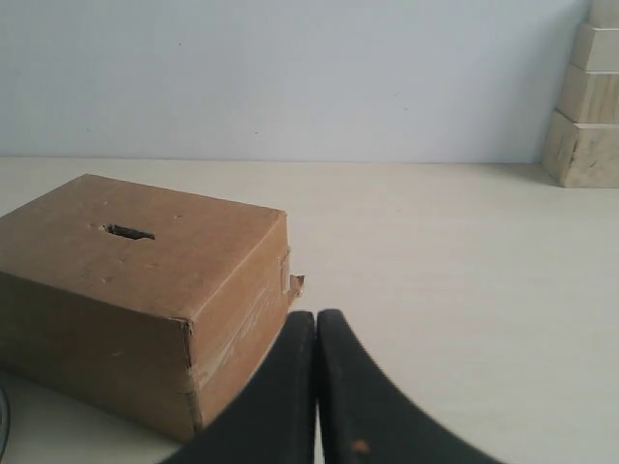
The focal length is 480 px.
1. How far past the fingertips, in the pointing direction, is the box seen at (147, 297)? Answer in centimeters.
About 14.0 centimeters, forward only.
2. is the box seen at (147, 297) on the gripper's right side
no
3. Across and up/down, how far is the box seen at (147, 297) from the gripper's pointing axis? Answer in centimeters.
The gripper should go 9.2 centimeters to the left and 6.7 centimeters down.
